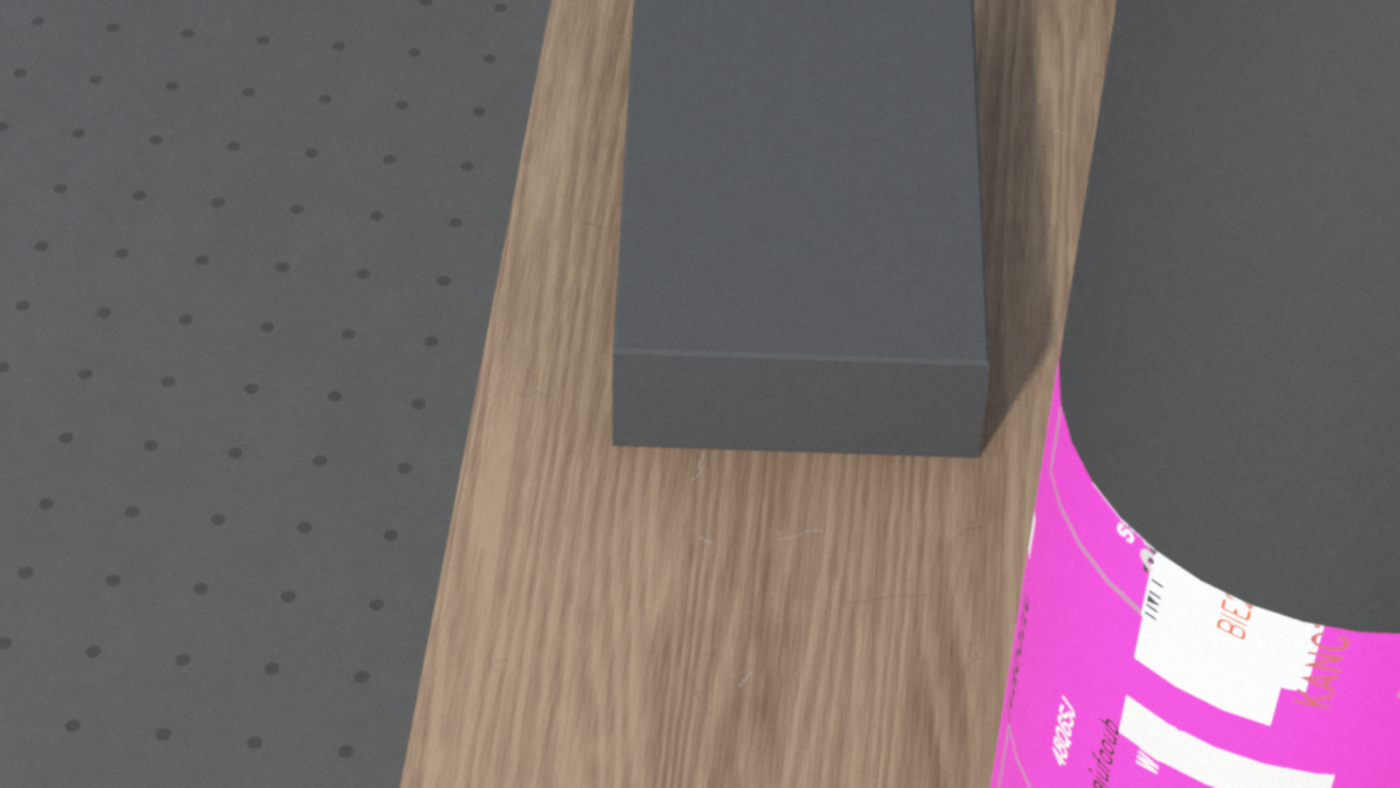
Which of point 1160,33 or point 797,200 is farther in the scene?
point 797,200

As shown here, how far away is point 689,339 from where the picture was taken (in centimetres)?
64.2

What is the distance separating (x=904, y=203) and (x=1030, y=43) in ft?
0.31

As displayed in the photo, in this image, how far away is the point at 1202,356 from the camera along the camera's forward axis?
41.7cm

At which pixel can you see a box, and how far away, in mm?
(802, 229), 663 mm

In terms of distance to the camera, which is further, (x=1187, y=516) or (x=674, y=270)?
(x=674, y=270)

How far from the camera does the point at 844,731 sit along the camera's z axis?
61.7 cm

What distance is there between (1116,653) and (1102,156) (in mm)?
84

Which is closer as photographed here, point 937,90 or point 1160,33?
point 1160,33

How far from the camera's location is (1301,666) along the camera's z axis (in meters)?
0.45

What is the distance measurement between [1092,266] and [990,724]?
7.74 inches

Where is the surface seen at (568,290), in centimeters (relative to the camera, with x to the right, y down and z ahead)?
(-2.9, -2.3, 69.2)

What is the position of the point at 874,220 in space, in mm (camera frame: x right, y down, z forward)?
(37, -36, 665)

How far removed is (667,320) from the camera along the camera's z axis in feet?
2.12

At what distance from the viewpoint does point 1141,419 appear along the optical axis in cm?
43.7

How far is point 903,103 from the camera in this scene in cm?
68.8

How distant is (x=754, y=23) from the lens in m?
0.70

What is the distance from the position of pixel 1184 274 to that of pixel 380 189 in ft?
5.03
